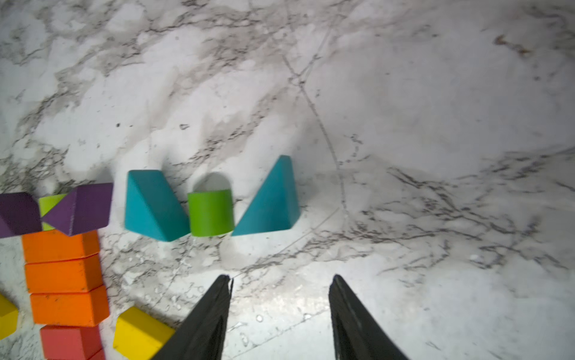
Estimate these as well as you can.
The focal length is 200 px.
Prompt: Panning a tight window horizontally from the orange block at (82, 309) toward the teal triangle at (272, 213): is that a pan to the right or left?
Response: Right.

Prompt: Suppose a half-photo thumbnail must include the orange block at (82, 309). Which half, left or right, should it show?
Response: Left.

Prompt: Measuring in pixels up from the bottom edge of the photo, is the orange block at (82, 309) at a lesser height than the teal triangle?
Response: Yes.

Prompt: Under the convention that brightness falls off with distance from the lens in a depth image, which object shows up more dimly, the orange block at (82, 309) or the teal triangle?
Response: The orange block.

